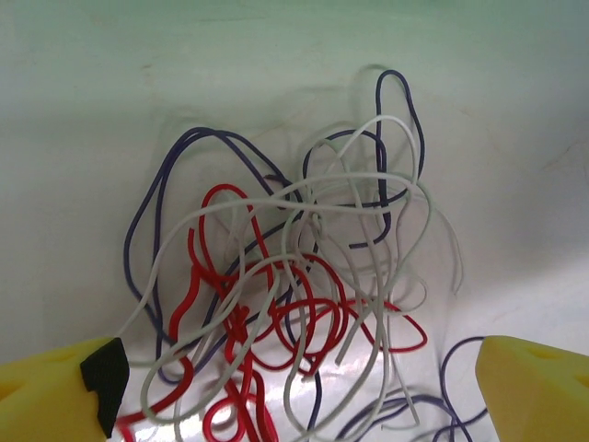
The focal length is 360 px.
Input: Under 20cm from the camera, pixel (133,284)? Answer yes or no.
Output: Yes.
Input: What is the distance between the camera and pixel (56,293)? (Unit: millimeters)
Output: It's 118mm away.
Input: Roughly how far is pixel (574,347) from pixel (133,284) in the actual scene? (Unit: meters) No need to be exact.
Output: It's about 0.24m.
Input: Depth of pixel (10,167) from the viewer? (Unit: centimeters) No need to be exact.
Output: Depth: 11cm.
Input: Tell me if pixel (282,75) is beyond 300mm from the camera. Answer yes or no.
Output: No.
